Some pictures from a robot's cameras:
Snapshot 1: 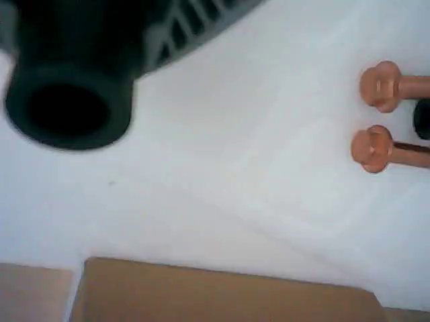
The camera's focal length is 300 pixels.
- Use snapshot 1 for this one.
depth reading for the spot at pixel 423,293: 19.5 cm
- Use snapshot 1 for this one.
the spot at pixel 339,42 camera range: 15.0 cm
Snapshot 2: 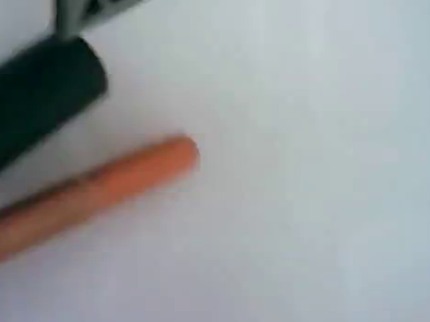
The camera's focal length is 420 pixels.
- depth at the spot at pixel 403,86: 17.7 cm
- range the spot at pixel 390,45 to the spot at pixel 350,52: 1.5 cm
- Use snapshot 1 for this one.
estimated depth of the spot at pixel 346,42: 15.0 cm
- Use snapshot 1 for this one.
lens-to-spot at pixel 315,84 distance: 15.6 cm
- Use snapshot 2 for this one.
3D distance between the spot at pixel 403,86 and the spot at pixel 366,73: 1.5 cm
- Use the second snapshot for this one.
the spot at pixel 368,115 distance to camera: 18.3 cm
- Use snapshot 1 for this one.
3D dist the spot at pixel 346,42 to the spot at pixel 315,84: 2.4 cm
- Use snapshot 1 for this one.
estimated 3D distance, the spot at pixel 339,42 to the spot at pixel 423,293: 16.8 cm
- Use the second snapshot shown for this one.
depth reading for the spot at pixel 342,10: 17.7 cm
